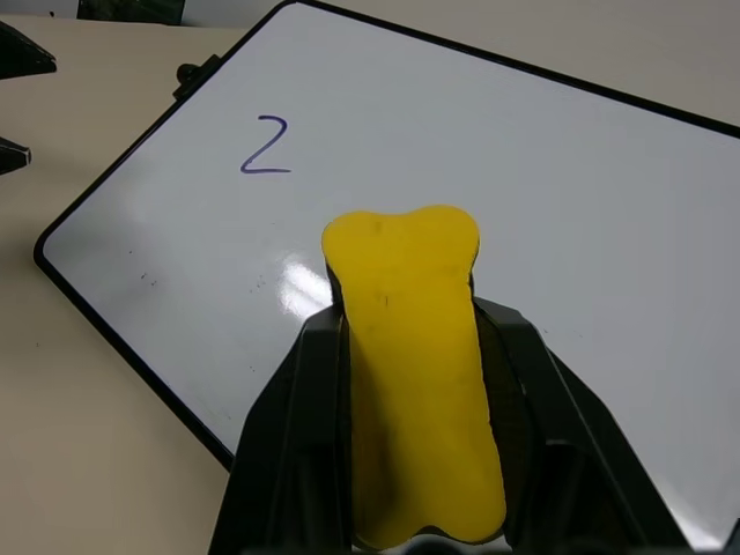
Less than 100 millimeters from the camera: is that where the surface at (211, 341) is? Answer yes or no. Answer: No
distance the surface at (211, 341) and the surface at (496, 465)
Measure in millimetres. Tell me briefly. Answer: Best guess: 129 millimeters.
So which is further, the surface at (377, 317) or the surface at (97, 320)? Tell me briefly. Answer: The surface at (97, 320) is the farther one.
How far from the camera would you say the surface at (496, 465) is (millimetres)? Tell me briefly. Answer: The camera is 77 millimeters from the surface at (496, 465).
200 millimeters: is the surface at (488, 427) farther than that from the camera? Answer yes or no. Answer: No
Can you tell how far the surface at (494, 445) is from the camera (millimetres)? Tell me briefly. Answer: The depth is 78 millimeters.
